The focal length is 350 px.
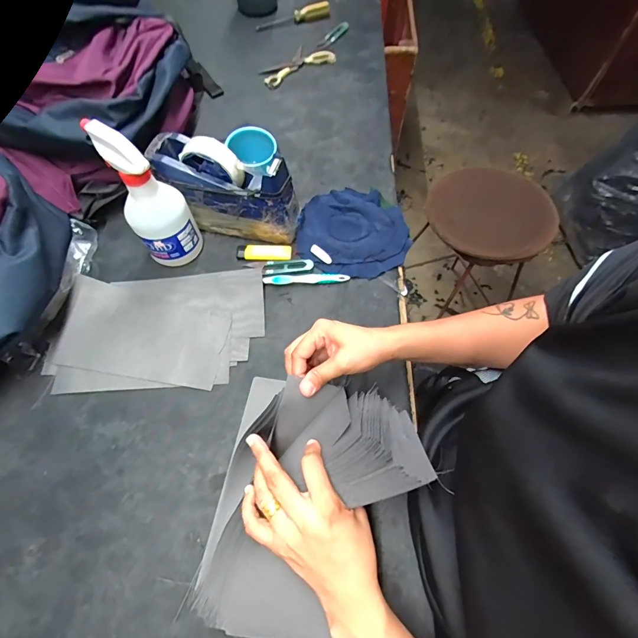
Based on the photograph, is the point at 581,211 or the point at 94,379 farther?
the point at 581,211

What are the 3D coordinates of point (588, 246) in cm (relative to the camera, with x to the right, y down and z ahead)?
(108.8, -29.3, 142.3)

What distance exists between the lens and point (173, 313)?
0.485 m

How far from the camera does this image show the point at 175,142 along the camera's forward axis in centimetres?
49.1

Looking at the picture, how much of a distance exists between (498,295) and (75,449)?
1506mm

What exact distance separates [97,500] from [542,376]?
0.447m

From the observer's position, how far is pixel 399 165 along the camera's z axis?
5.826 ft

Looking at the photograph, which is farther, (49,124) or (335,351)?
(49,124)

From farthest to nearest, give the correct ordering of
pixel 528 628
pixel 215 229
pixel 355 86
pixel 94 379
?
pixel 355 86 > pixel 215 229 > pixel 94 379 > pixel 528 628

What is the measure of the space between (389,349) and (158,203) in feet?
1.089

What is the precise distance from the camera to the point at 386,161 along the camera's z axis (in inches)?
24.22

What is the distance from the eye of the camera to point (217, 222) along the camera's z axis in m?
0.530

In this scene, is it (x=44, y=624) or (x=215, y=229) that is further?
(x=215, y=229)

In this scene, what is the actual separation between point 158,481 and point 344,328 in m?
0.272

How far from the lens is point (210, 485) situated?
0.394 meters

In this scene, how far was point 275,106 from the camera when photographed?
68.3 cm

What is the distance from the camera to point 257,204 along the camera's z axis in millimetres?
479

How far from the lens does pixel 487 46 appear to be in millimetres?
2149

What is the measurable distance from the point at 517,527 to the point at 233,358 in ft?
1.137

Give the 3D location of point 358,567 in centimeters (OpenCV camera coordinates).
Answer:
(3.2, 20.0, 28.3)

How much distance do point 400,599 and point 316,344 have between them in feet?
0.859

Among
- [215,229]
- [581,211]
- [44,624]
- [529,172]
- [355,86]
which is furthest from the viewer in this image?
[529,172]

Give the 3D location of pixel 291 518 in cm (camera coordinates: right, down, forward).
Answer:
(-2.3, 16.6, 29.2)
